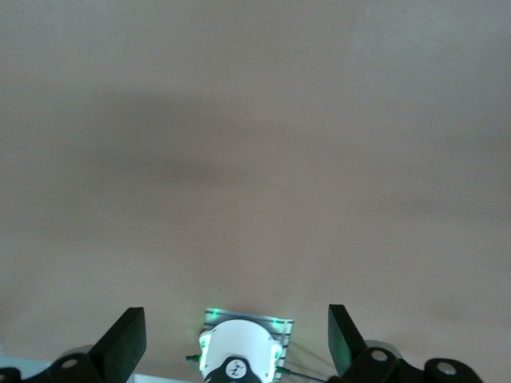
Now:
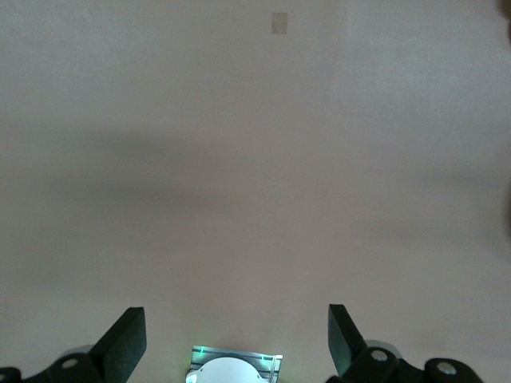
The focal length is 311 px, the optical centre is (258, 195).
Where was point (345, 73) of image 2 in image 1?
[368, 20]
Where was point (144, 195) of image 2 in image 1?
[153, 159]
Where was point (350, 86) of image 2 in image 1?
[373, 36]
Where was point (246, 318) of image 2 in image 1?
[258, 283]
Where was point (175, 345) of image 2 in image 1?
[188, 307]
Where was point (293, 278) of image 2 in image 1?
[306, 244]
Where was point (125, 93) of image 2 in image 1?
[127, 49]
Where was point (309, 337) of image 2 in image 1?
[321, 303]
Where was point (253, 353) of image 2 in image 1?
[265, 317]
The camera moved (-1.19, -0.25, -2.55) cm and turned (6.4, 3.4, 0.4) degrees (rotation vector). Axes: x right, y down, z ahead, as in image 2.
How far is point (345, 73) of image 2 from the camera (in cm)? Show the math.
In image 1: (368, 20)
Lens distortion: small
Corrected for the turn = (368, 20) rotated by (-6.4, -3.4, -0.4) degrees = (341, 65)
Disparity in y = 65 - 73 = -8 px, too small to triangulate
Depth ~ 48.8 cm
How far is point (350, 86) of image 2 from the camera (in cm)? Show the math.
In image 1: (373, 36)
Lens distortion: small
Corrected for the turn = (373, 36) rotated by (-6.4, -3.4, -0.4) degrees = (347, 79)
Disparity in y = 79 - 86 = -7 px, too small to triangulate
Depth ~ 49.4 cm
